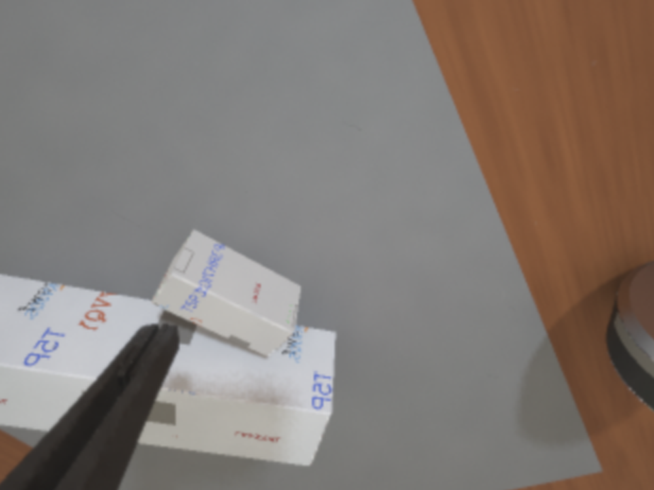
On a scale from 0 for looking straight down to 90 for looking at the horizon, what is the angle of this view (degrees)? 39
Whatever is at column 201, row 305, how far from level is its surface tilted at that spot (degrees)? 0
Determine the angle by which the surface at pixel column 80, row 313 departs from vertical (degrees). 0
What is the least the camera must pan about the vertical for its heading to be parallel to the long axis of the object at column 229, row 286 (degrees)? 59
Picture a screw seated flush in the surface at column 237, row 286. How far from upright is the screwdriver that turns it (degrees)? 90
